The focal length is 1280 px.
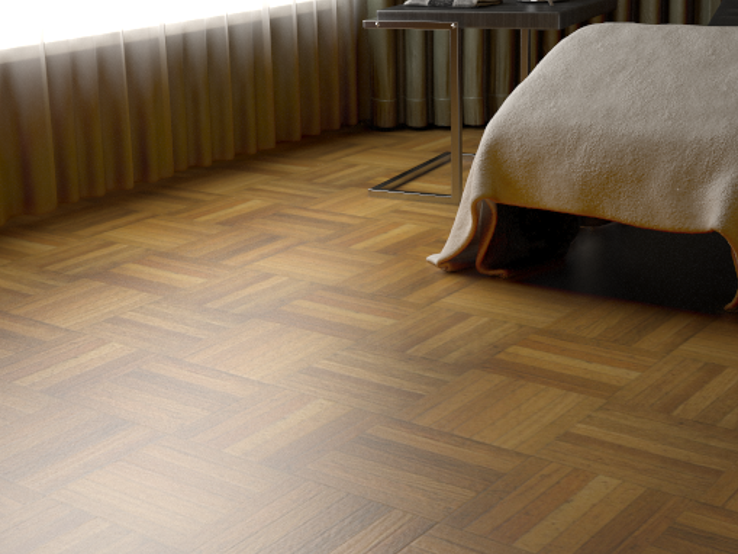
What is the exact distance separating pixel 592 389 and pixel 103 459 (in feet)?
2.75

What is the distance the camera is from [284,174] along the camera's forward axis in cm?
391

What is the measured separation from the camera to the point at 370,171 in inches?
154

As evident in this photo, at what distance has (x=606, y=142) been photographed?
260cm

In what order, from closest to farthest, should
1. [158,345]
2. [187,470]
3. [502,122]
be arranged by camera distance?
1. [187,470]
2. [158,345]
3. [502,122]

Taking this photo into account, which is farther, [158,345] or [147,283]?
[147,283]

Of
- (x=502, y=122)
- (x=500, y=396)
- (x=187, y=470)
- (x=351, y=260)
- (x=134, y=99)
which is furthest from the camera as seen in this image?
(x=134, y=99)

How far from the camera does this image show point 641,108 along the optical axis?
8.63 feet

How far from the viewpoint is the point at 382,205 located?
3.52 metres

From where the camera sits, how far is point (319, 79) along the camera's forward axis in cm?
433

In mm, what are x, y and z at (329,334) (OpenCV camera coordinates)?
(-78, 112, 2535)

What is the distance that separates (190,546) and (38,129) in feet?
6.04

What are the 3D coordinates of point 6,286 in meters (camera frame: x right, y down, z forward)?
(-0.83, 0.02, 2.88)

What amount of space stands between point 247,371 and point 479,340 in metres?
0.46

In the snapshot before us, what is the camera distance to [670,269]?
9.51 feet

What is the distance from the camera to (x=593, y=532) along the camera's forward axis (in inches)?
69.6

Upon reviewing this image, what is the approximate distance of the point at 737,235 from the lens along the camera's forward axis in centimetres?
242

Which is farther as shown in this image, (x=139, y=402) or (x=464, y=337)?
(x=464, y=337)

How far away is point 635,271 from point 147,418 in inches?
48.5

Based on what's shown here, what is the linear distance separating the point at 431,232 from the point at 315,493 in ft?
4.70

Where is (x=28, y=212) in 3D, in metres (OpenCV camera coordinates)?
(-0.91, -0.17, 3.36)

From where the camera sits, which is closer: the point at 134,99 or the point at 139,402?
the point at 139,402

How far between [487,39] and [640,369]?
2.36 metres
